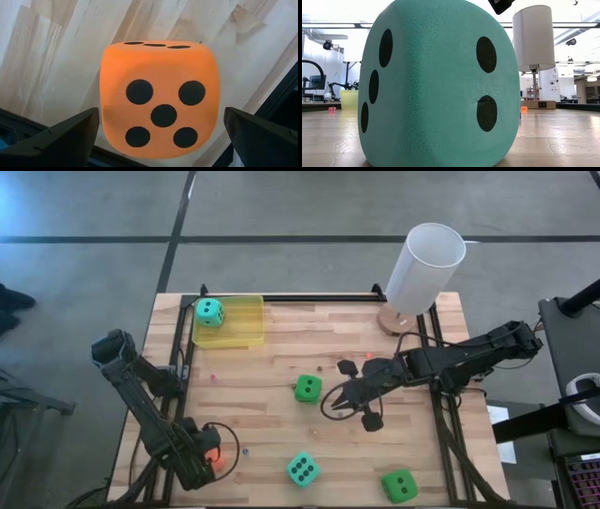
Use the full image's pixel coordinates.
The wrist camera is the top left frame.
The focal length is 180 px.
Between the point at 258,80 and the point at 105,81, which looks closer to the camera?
the point at 105,81

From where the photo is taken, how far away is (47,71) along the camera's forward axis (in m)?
0.179

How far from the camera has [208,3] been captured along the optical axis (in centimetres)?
16.8

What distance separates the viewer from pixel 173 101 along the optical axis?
110 millimetres

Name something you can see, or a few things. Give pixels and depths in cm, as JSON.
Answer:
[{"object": "orange-red die", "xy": [158, 97], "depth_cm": 10.9}]

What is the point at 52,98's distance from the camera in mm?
189

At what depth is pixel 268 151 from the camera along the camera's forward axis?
0.075 metres

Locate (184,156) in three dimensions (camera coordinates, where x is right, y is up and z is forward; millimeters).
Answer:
(46, -96, 229)

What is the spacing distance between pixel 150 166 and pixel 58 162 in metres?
0.185

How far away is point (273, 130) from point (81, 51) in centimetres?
16.5

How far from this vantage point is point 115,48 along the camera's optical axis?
11.7cm

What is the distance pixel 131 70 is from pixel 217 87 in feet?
0.181

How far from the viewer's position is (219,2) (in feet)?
0.552

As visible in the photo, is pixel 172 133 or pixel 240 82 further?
pixel 240 82

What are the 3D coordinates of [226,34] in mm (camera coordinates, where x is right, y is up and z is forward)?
(79, 50, 179)

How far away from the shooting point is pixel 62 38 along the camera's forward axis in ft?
0.555
